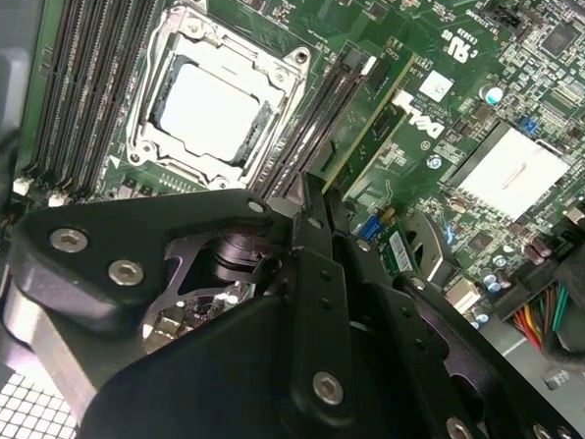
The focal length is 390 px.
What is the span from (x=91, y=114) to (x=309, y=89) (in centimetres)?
11.7

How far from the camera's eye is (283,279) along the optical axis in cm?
9.7

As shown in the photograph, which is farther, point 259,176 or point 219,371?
point 259,176

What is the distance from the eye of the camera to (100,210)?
0.082m

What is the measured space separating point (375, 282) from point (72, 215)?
78mm

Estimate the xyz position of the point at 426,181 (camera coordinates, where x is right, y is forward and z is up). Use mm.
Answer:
(78, 226, 22)

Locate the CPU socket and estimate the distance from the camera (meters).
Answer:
[215, 103], 0.198 meters

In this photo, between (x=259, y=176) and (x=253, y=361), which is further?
(x=259, y=176)

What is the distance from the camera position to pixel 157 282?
0.238 ft

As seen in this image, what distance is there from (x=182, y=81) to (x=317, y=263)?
0.455 feet

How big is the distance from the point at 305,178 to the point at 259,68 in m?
0.071

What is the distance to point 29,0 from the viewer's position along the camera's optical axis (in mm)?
173

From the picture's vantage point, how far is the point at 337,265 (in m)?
0.101

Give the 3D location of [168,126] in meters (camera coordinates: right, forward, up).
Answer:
(-0.066, 0.205, 0.050)

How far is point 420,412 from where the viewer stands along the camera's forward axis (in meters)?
0.067

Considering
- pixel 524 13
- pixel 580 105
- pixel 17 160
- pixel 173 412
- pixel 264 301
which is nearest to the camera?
pixel 173 412

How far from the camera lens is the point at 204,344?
6.9 cm

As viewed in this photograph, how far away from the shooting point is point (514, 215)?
223 millimetres
